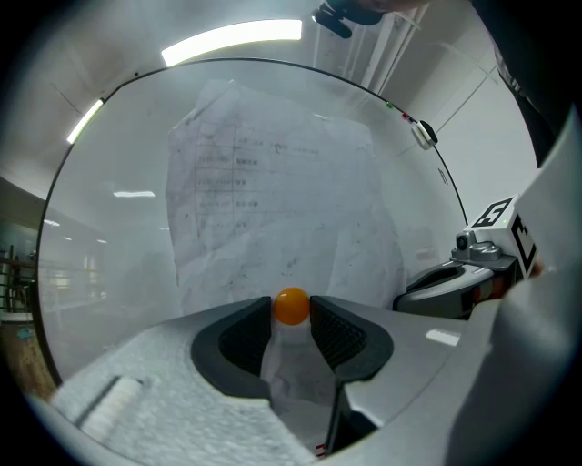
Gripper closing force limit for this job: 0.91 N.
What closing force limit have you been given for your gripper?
The gripper closing force limit is 0.91 N.
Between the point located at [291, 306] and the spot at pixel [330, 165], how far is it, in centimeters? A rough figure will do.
Approx. 14 cm
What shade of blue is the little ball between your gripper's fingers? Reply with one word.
Orange
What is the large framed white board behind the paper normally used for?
Writing and drawing with markers
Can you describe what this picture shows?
A gripper with black fingers has a small orange ball between its tips, in front of a wrinkled sheet of paper on a glossy white board.
